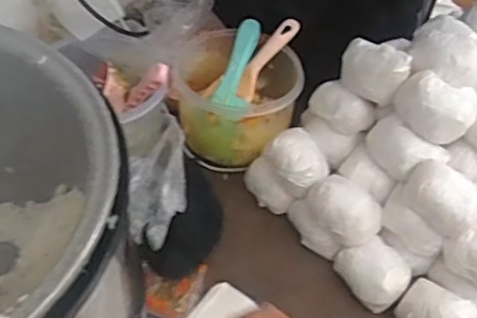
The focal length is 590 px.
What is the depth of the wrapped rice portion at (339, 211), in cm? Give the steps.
Edges: (320, 183), (371, 238)
True span ≈ 9.3 cm
Span in the image = √((371 - 320)² + (238 - 183)²) = 75 px
Distance = focal length · true span / span in the image = 590 · 9.3 / 75 = 73.2 cm
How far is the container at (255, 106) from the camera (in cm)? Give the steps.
Edges: (231, 30), (231, 173)
True span ≈ 20.8 cm
Span in the image = 173 - 30 = 143 px
Distance = focal length · true span / span in the image = 590 · 20.8 / 143 = 85.8 cm
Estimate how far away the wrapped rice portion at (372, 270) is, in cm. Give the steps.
Edges: (342, 250), (396, 303)
True span ≈ 9.3 cm
Span in the image = √((396 - 342)² + (303 - 250)²) = 76 px
Distance = focal length · true span / span in the image = 590 · 9.3 / 76 = 72.2 cm
